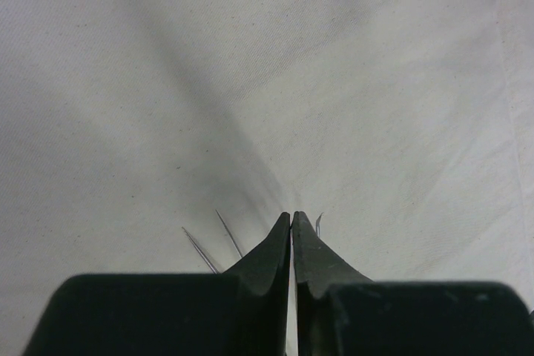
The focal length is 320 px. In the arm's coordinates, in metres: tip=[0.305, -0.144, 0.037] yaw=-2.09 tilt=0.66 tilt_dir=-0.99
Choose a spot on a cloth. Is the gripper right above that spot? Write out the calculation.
Cloth: at (397, 115)
Going straight down, the gripper lands at: (279, 204)
Error right in the picture ≈ 0.067 m
Error up in the picture ≈ 0.044 m
Picture right, in the arm's axes = (cos(yaw), sin(yaw)) = (cos(-2.09), sin(-2.09)) = (-0.496, -0.868)
Picture up, in the arm's axes = (-sin(yaw), cos(yaw)) = (0.868, -0.496)
Move = error right * picture right + error up * picture up = 0.067 * (-0.496, -0.868) + 0.044 * (0.868, -0.496) = (0.005, -0.080) m
New position = tip + move = (0.305, -0.144) + (0.005, -0.080) = (0.310, -0.224) m
Distance to move = sqrt(0.005^2 + (-0.080)^2) = 0.080 m
Lined up (within 0.02 m)? 0.080 >= 0.02, so no
